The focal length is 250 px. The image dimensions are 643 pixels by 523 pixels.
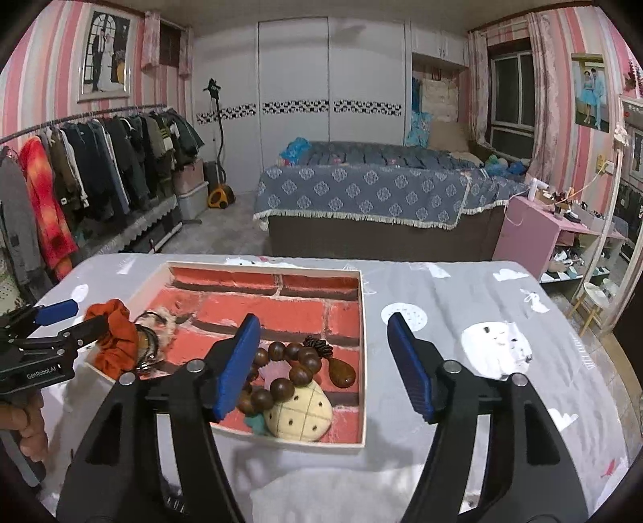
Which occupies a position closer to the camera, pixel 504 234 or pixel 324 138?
pixel 504 234

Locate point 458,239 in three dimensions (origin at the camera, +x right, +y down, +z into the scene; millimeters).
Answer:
(930, -113, 1495)

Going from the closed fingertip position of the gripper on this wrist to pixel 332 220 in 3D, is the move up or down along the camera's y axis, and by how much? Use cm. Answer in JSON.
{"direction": "up", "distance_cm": 24.4}

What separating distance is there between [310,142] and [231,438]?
317.5 cm

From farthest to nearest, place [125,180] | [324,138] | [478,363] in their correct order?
[324,138]
[125,180]
[478,363]

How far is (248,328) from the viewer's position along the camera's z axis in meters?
0.10

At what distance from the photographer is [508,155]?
2142 mm

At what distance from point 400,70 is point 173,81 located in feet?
9.87

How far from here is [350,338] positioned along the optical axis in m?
0.28

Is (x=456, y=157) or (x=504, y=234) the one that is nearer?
(x=504, y=234)

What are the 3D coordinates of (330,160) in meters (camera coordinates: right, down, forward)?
(0.091, -0.954, 2.366)

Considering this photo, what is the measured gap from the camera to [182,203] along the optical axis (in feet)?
8.01

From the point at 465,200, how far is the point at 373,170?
2.093 feet

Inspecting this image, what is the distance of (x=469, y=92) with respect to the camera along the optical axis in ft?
8.02

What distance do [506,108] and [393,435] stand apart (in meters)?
3.54

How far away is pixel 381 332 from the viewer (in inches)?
11.33

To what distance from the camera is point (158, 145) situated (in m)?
1.60

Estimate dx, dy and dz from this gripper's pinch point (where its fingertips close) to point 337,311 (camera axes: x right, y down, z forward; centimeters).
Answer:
(2.0, 3.7, 19.2)

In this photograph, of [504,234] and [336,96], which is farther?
[336,96]

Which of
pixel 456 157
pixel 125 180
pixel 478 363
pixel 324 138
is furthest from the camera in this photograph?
pixel 324 138

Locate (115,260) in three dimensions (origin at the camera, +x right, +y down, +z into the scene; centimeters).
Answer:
(-47.7, 1.1, 43.1)

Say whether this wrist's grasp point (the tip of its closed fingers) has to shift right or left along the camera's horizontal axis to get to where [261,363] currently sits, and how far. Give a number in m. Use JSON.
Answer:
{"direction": "left", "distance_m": 0.060}

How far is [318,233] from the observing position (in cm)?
147.8

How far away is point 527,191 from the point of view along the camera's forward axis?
50.70 inches

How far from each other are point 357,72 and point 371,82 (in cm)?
22.5

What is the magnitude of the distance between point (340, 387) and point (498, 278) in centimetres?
33.2

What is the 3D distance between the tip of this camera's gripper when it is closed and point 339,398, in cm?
13.2
